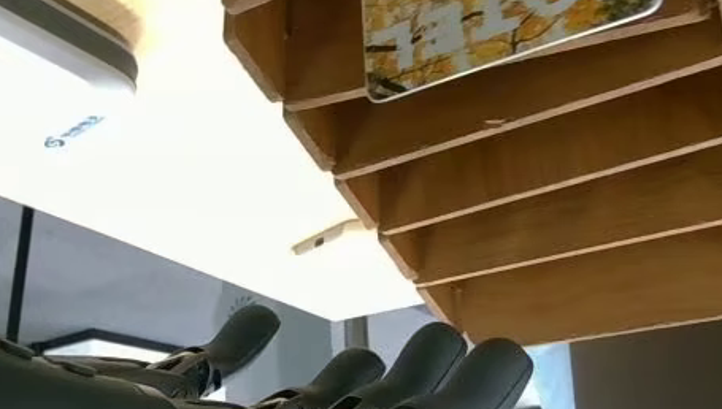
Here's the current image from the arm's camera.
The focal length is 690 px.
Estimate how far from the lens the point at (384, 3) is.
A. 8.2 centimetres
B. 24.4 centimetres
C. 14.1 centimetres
C
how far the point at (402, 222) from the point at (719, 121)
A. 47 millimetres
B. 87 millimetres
B
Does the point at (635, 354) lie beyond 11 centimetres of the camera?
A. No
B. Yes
B
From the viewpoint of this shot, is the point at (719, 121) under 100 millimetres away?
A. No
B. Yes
A
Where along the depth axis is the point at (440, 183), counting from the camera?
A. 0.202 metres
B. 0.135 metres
A
